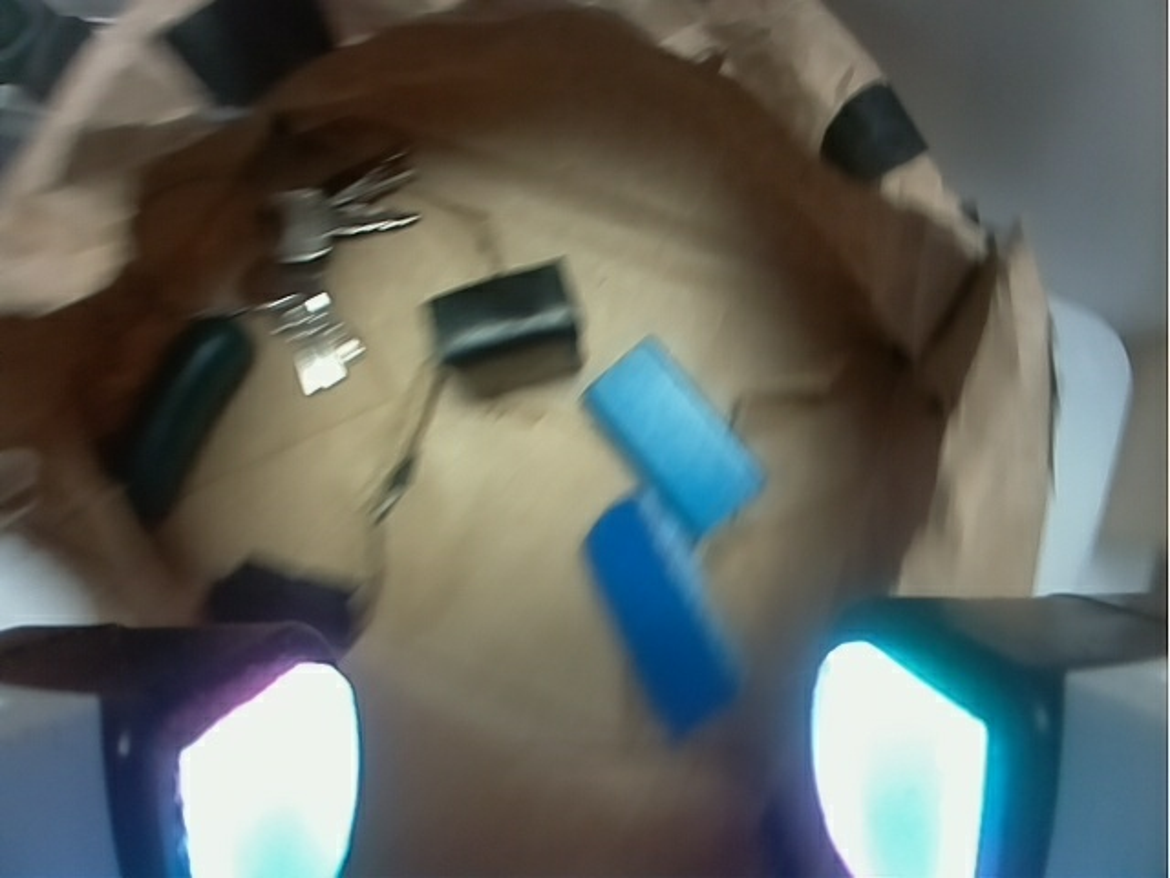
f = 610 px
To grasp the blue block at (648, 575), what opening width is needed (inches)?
1.3
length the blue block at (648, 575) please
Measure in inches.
3.1
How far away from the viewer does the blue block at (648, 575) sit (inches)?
8.2
